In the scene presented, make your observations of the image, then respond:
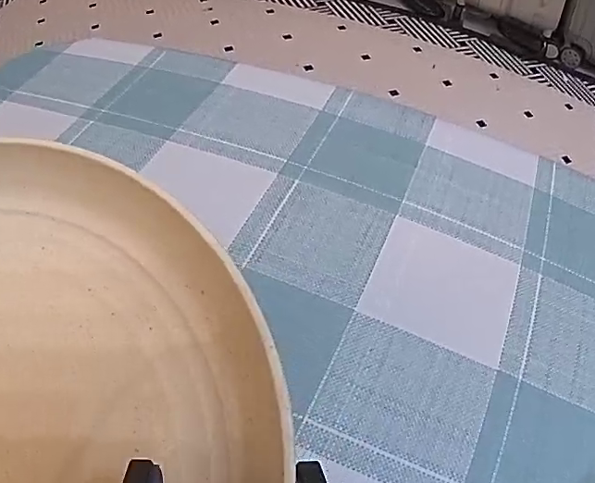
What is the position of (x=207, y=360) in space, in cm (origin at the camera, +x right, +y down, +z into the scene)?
(-2.2, 3.0, 13.9)

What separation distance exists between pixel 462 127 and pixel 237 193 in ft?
0.558

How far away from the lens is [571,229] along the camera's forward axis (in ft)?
1.084

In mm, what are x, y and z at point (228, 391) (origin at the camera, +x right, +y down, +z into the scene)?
(-17, 37, 134)

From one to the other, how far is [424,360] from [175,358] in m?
0.156

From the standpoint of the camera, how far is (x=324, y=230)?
1.029 ft

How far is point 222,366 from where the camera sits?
0.449 ft

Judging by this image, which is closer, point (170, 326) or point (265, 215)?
point (170, 326)

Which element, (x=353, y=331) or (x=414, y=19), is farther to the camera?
(x=414, y=19)

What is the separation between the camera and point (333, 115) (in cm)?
38.4

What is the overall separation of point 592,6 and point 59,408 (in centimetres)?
157.0

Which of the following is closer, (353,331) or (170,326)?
(170,326)

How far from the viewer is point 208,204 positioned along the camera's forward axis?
324 mm

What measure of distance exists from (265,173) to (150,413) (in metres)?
0.224

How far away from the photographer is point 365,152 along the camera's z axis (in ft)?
1.184

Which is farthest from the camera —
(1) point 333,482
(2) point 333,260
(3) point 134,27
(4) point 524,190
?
(3) point 134,27

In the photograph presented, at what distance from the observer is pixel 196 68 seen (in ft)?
1.367

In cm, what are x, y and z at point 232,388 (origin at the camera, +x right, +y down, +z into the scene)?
(-1.5, 3.5, 13.4)

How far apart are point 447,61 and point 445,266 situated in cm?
116.6

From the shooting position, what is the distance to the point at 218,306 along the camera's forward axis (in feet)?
0.460

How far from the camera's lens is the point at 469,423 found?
243 millimetres

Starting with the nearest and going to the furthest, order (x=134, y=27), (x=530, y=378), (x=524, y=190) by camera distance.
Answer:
(x=530, y=378) < (x=524, y=190) < (x=134, y=27)

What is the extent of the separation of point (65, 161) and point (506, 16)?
155.5cm
